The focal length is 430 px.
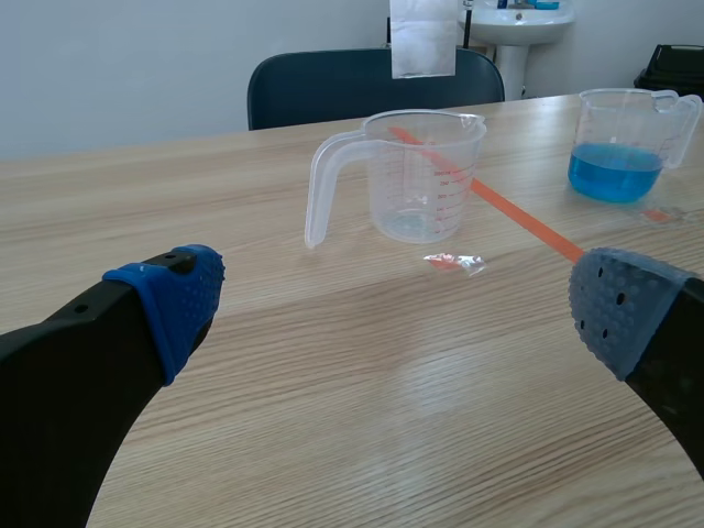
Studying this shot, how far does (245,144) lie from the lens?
0.569m

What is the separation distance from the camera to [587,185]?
41.0 centimetres

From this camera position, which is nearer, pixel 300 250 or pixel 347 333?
pixel 347 333

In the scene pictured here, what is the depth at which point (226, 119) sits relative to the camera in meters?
1.199

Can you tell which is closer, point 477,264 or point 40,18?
point 477,264

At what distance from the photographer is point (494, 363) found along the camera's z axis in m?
0.245

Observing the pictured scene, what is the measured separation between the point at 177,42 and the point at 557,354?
43.31 inches

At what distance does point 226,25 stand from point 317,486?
3.920 feet

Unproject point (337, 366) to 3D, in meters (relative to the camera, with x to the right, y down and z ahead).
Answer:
(-0.011, 0.054, 0.246)

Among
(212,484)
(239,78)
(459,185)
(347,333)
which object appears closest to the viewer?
(212,484)

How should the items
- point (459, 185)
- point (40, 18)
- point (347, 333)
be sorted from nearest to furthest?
point (347, 333) < point (459, 185) < point (40, 18)

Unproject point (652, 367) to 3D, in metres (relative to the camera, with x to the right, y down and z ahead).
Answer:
(0.057, 0.019, 0.083)

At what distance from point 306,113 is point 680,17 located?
8.026 feet

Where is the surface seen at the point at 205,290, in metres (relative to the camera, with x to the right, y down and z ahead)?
(-0.035, 0.004, 0.101)

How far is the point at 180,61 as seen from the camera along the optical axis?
1.032 meters

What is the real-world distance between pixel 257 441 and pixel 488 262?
21.1 centimetres

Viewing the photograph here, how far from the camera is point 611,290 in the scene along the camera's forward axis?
91mm

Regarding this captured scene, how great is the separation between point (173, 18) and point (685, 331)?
118.1 centimetres

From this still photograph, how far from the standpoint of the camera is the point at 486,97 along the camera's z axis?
0.733 m

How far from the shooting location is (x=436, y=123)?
0.350 metres

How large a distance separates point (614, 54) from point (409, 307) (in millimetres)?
2658

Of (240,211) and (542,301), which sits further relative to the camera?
(240,211)

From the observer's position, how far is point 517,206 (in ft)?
1.330
